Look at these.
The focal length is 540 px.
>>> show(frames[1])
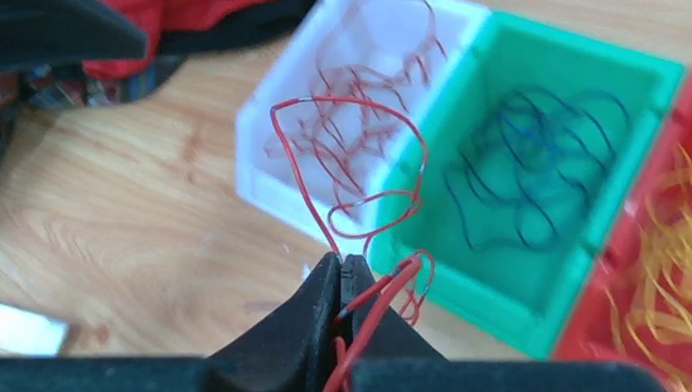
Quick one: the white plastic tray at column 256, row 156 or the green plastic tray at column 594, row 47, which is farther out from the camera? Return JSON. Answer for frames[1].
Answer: {"result": "white plastic tray"}
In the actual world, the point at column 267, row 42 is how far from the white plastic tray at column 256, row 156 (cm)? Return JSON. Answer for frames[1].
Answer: {"result_cm": 16}
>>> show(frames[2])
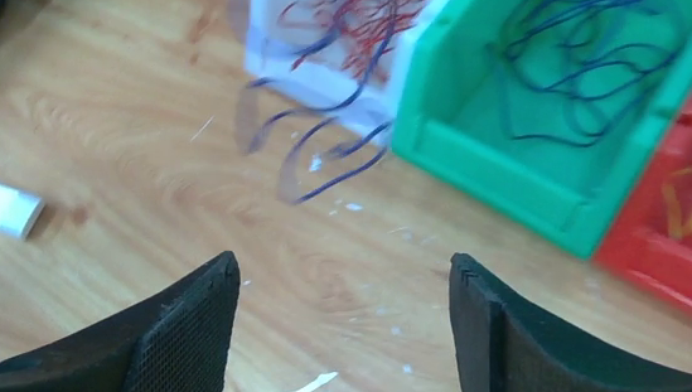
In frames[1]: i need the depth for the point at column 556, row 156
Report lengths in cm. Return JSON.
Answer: {"result_cm": 37}
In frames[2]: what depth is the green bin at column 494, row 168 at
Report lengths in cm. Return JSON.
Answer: {"result_cm": 27}
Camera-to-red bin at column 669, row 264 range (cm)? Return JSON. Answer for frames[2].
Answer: {"result_cm": 23}
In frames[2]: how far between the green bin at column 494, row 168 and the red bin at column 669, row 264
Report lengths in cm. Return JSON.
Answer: {"result_cm": 9}
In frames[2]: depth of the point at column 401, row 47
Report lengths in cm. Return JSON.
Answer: {"result_cm": 28}
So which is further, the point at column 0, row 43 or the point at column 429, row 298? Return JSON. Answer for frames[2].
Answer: {"result": "point at column 0, row 43"}
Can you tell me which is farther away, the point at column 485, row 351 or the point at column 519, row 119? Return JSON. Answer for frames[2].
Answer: {"result": "point at column 519, row 119"}
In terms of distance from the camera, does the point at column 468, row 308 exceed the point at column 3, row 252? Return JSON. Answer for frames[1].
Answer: {"result": false}
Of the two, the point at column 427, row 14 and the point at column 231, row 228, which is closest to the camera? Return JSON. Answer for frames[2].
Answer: {"result": "point at column 427, row 14"}
